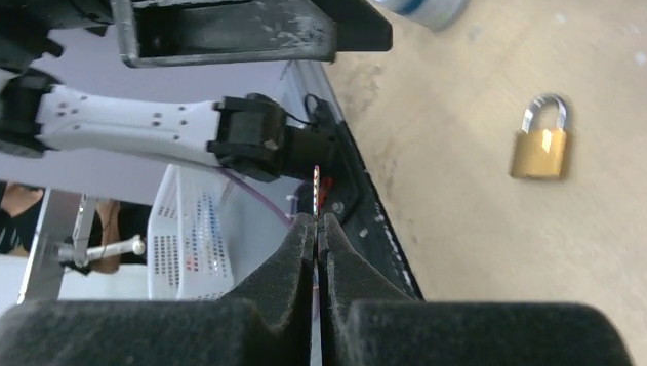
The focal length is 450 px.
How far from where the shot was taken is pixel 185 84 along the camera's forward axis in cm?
76.9

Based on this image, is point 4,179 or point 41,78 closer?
point 41,78

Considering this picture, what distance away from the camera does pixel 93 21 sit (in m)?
0.239

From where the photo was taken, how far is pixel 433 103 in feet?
1.365

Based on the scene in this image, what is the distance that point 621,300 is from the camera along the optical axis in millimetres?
238

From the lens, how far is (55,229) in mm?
1163

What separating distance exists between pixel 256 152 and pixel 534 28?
286mm

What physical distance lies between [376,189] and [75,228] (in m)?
1.042

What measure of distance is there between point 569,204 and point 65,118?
1.568 ft

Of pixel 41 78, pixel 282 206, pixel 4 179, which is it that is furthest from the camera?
pixel 4 179

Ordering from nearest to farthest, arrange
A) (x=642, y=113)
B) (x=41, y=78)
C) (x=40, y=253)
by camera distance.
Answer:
(x=642, y=113)
(x=41, y=78)
(x=40, y=253)

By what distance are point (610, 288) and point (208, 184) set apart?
0.808 meters

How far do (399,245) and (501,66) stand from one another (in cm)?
18.1

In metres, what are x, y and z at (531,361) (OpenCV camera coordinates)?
(0.015, 0.013, 0.032)

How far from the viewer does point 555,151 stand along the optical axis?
0.280 m

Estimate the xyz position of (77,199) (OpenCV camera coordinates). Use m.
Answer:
(-0.674, 0.045, 1.209)

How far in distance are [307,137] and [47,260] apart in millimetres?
977

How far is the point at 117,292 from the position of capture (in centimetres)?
278.0

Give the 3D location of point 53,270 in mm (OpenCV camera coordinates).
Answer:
(-724, 234, 1184)

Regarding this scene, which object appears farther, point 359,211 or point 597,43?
point 359,211

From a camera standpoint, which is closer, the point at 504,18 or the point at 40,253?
the point at 504,18

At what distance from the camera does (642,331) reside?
226 millimetres

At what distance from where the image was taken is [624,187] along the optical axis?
9.75 inches
